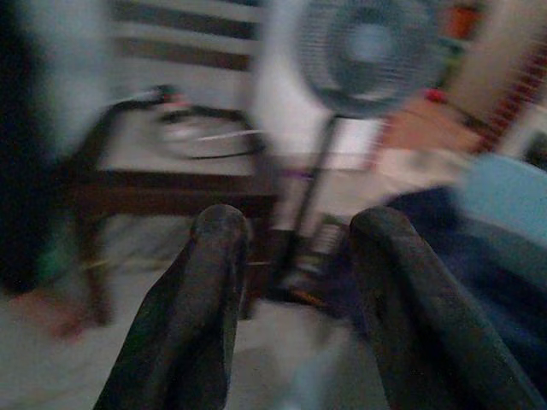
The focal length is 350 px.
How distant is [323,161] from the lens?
0.899 m

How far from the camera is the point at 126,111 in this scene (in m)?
0.865

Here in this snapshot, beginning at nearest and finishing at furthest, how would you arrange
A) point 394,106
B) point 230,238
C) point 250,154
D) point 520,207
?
1. point 230,238
2. point 520,207
3. point 394,106
4. point 250,154

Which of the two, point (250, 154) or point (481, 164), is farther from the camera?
point (250, 154)

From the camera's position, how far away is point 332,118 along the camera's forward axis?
811mm

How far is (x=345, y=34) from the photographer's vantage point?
0.622m

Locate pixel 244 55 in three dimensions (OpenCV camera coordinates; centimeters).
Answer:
(-8.6, -40.5, 93.8)

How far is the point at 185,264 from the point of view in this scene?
0.233 ft

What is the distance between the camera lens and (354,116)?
681 mm

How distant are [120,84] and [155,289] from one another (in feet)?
3.212

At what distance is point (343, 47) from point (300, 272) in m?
0.600

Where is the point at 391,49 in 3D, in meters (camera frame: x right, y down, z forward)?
(0.216, -0.287, 0.636)

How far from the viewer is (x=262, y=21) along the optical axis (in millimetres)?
908

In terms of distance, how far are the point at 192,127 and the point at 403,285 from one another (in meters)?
0.810

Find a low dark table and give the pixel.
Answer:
(171, 171)

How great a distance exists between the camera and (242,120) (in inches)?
37.61

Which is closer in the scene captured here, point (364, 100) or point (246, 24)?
point (364, 100)
